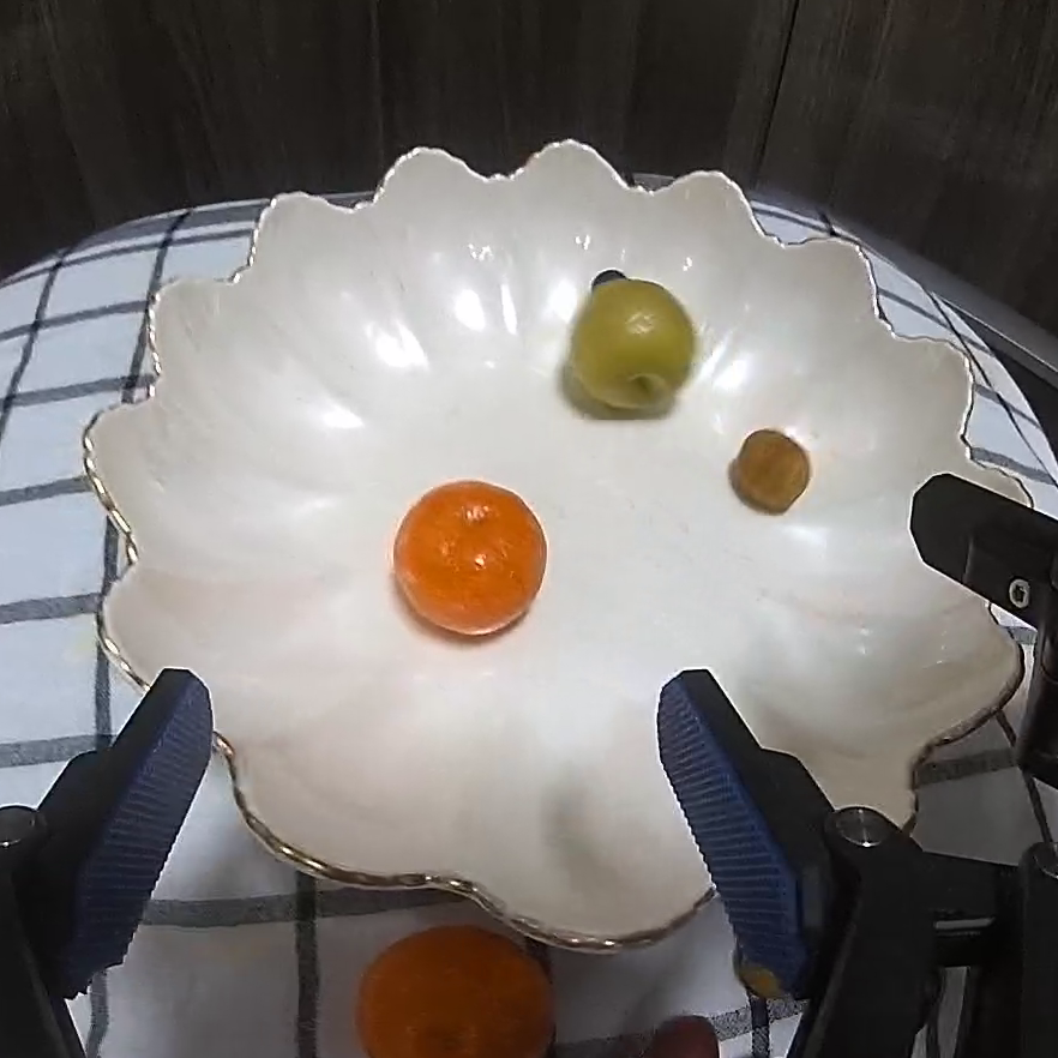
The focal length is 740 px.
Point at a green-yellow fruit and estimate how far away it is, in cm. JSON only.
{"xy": [632, 344], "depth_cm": 24.5}
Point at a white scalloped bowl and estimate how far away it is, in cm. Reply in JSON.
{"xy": [385, 344], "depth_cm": 28.4}
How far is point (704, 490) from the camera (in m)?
0.258
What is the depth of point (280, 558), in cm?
23.3
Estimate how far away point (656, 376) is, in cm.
25.1
